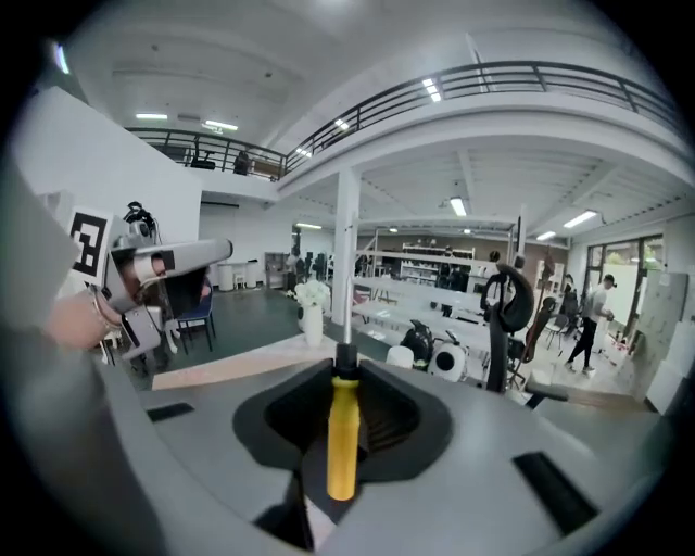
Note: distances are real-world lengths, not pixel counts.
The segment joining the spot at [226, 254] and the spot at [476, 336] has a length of 86 inches.
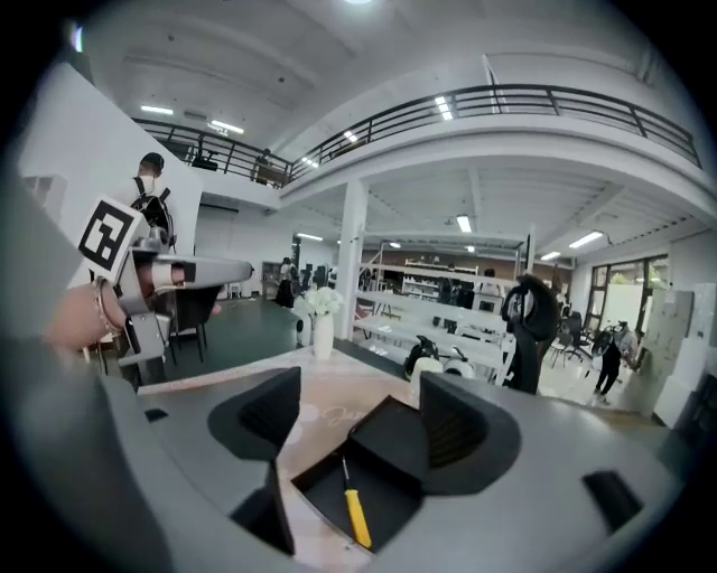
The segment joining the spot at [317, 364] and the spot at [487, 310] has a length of 94 inches.
